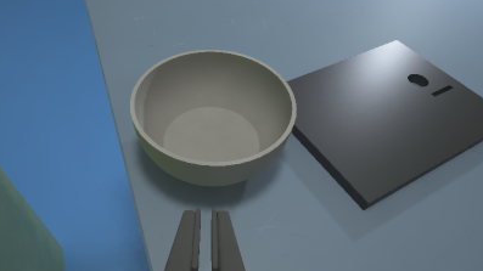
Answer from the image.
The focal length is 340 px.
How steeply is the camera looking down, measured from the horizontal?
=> 48 deg
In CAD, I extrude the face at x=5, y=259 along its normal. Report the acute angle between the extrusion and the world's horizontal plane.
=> 0 deg
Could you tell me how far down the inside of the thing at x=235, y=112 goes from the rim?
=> 5.0 cm
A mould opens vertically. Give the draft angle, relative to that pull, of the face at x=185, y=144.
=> 90 deg
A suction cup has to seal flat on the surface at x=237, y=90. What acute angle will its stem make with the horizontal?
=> 27 deg
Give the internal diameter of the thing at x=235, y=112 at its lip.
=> 12.2 cm
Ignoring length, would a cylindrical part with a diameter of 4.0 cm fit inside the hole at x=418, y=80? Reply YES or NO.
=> NO
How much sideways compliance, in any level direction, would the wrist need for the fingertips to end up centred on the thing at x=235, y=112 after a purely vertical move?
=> 12.1 cm
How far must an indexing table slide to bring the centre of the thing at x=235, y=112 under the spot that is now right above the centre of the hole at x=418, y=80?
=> 23.4 cm
